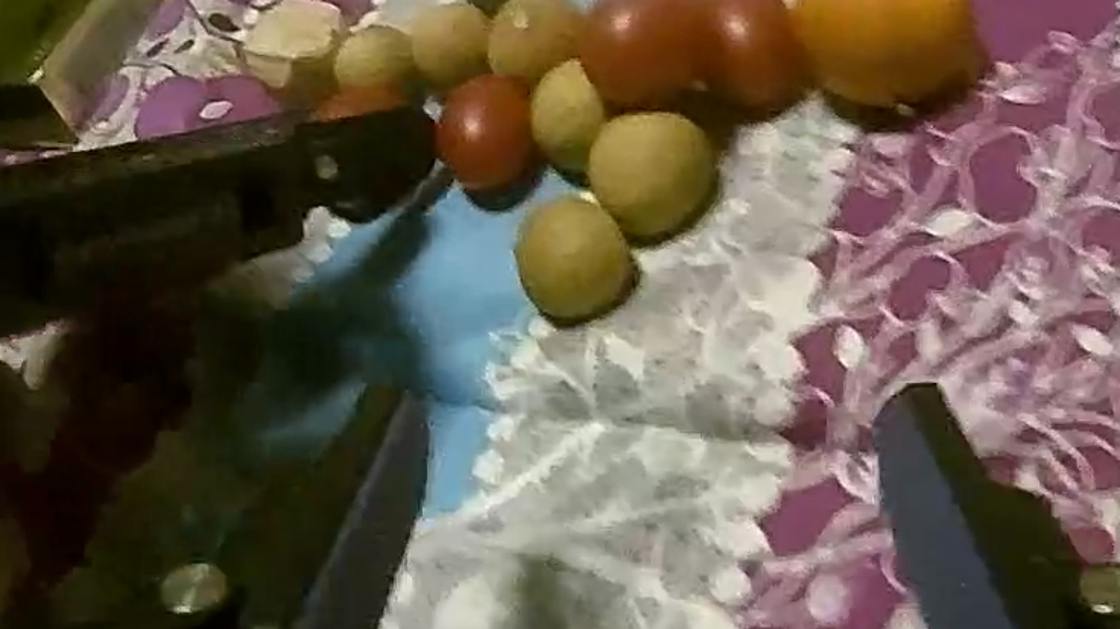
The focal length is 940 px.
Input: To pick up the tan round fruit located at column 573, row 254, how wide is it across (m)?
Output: 0.022
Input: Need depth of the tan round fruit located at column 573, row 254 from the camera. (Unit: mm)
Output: 184
